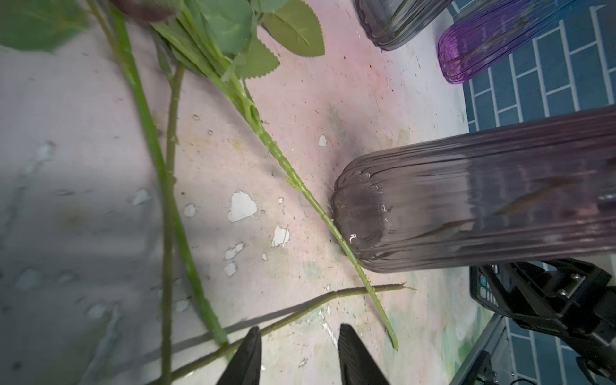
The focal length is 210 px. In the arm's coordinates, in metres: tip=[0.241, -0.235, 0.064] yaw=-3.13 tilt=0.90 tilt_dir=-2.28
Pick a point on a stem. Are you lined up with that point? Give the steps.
Stem: pixel (120, 44)
Spot straight below the gripper: (240, 309)
Error right in the image ≈ -0.071 m
Error up in the image ≈ 0.133 m
Image right, in the arm's axes = (cos(yaw), sin(yaw)) = (cos(-3.13), sin(-3.13)) = (-1.000, -0.012)
Image up, in the arm's axes = (-sin(yaw), cos(yaw)) = (0.012, -1.000)
Move = error right * image right + error up * image up = -0.071 * (-1.000, -0.012) + 0.133 * (0.012, -1.000) = (0.073, -0.132) m
Goal = tip + move = (0.241, -0.235) + (0.073, -0.132) = (0.314, -0.367) m
Distance to move = sqrt(0.073^2 + (-0.132)^2) = 0.151 m
Lined up (within 0.02 m)? 0.151 >= 0.02, so no
